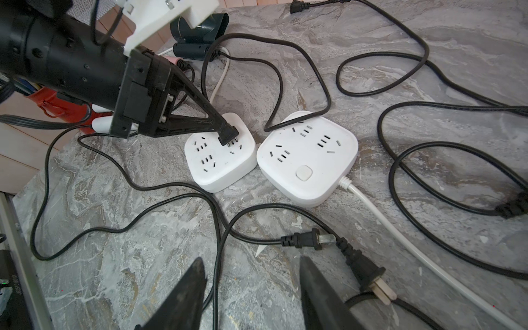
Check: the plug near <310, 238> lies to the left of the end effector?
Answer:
No
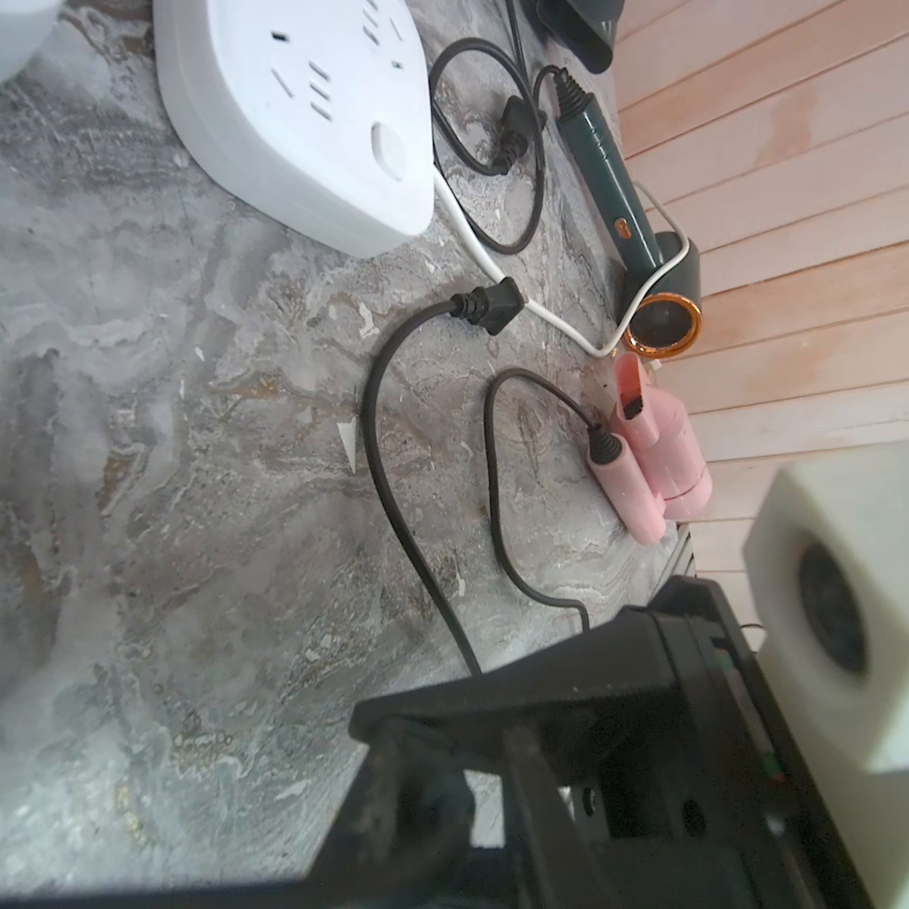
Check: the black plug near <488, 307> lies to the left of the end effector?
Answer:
No
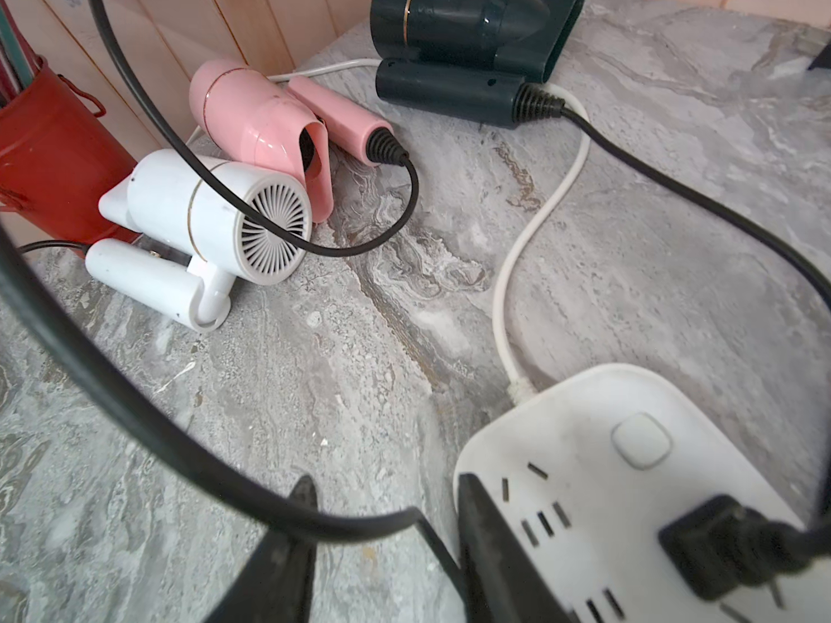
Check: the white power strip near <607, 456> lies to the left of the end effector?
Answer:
No
